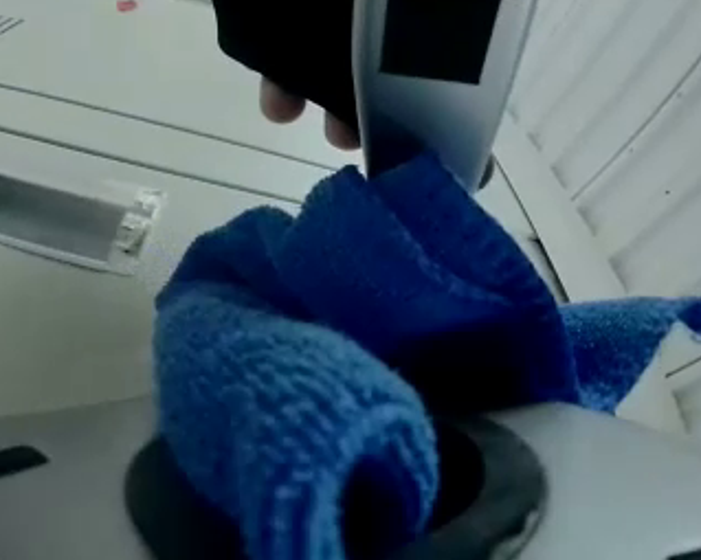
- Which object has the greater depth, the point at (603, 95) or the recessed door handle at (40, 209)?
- The point at (603, 95) is farther.
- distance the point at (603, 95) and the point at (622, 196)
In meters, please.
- Estimated: 0.45 meters.
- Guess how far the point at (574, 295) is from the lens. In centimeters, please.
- 96 centimeters.
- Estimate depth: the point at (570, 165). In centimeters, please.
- About 119 centimeters from the camera.
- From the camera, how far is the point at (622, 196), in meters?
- The depth is 0.98 meters.
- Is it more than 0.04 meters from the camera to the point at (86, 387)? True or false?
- True
